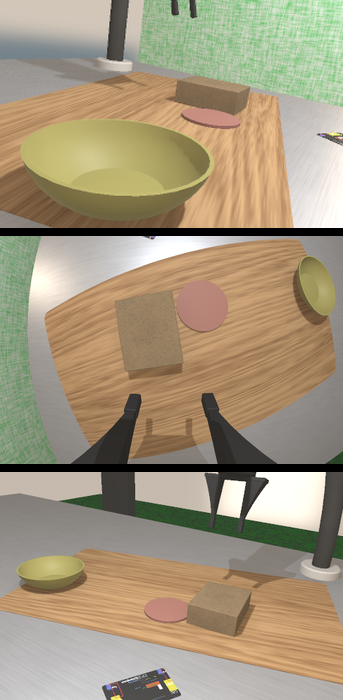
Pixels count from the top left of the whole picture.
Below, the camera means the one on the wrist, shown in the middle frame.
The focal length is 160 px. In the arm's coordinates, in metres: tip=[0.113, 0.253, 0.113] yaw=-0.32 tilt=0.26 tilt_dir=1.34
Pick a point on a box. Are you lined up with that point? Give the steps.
Box: at (148, 331)
Where the gripper would land: (173, 367)
Error right in the image ≈ -0.032 m
Error up in the image ≈ 0.057 m
Image right, in the arm's axes = (cos(yaw), sin(yaw)) = (cos(-0.32), sin(-0.32)) = (0.949, -0.315)
Image up, in the arm's axes = (-sin(yaw), cos(yaw)) = (0.315, 0.949)
Move = error right × image right + error up × image up = -0.032 × (0.949, -0.315) + 0.057 × (0.315, 0.949) = (-0.012, 0.064) m
Target = tip + move = (0.113, 0.253) + (-0.012, 0.064) = (0.101, 0.317) m
Distance to move = √((-0.012)² + 0.064²) = 0.065 m
Lined up (within 0.02 m)? 0.065 ≥ 0.02, so no
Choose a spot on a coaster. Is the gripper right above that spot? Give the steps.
Coaster: at (202, 306)
Where the gripper would land: (173, 367)
Error right in the image ≈ 0.048 m
Error up in the image ≈ 0.098 m
Image right, in the arm's axes = (cos(yaw), sin(yaw)) = (cos(-0.32), sin(-0.32)) = (0.949, -0.315)
Image up, in the arm's axes = (-sin(yaw), cos(yaw)) = (0.315, 0.949)
Move = error right × image right + error up × image up = 0.048 × (0.949, -0.315) + 0.098 × (0.315, 0.949) = (0.076, 0.078) m
Target = tip + move = (0.113, 0.253) + (0.076, 0.078) = (0.189, 0.331) m
Distance to move = √(0.076² + 0.078²) = 0.109 m
Lined up (within 0.02 m)? 0.109 ≥ 0.02, so no
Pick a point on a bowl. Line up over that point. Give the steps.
Bowl: at (316, 285)
Where the gripper would land: (173, 367)
Error right in the image ≈ 0.326 m
Error up in the image ≈ 0.167 m
Image right, in the arm's axes = (cos(yaw), sin(yaw)) = (cos(-0.32), sin(-0.32)) = (0.949, -0.315)
Image up, in the arm's axes = (-sin(yaw), cos(yaw)) = (0.315, 0.949)
Move = error right × image right + error up × image up = 0.326 × (0.949, -0.315) + 0.167 × (0.315, 0.949) = (0.362, 0.056) m
Target = tip + move = (0.113, 0.253) + (0.362, 0.056) = (0.475, 0.309) m
Distance to move = √(0.362² + 0.056²) = 0.366 m
Lined up before the move (within 0.02 m)? 0.366 ≥ 0.02, so no
